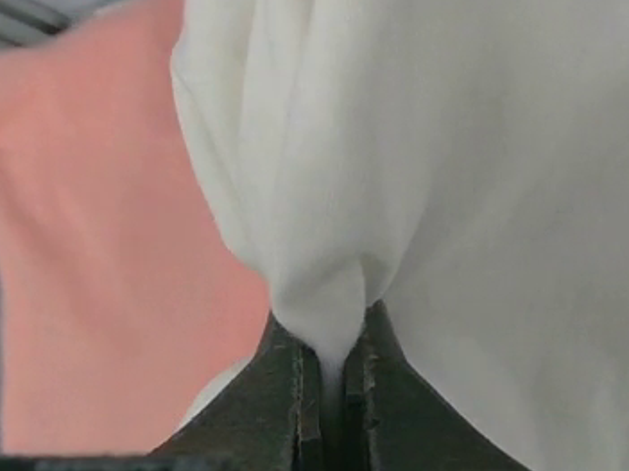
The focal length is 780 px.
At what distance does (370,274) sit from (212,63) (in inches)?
1.95

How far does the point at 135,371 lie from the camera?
0.320 meters

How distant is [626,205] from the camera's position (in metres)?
0.201

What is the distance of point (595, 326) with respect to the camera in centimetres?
20.4

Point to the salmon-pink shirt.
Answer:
[90, 249]

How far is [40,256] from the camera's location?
0.368m

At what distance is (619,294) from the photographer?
0.207m

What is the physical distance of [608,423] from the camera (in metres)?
0.208

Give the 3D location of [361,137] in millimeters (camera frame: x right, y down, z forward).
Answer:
(7, -14, 108)

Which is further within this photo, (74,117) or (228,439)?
(74,117)

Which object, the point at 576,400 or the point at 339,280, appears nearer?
the point at 339,280

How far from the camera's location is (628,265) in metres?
0.207

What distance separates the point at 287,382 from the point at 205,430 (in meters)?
0.016

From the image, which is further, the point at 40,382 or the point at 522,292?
the point at 40,382

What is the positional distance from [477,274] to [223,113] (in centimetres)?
7.1

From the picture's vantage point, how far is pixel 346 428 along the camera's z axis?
0.285 feet

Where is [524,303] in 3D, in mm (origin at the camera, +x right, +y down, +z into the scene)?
(51, 16, 186)

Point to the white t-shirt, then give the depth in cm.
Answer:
[574,140], 18.3 cm
